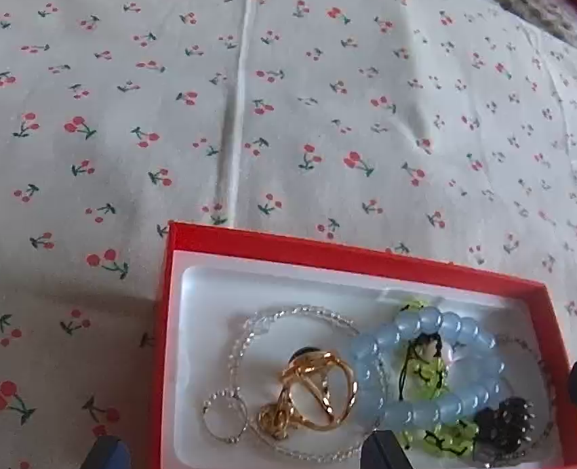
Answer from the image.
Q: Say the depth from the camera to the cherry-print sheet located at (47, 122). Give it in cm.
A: 24.8 cm.
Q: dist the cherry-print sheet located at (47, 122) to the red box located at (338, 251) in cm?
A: 17.6 cm.
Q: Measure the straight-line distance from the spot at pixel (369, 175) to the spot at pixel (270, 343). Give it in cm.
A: 14.2 cm.
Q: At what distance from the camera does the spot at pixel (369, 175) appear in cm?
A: 28.9 cm.
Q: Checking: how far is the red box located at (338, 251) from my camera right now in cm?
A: 19.4 cm.
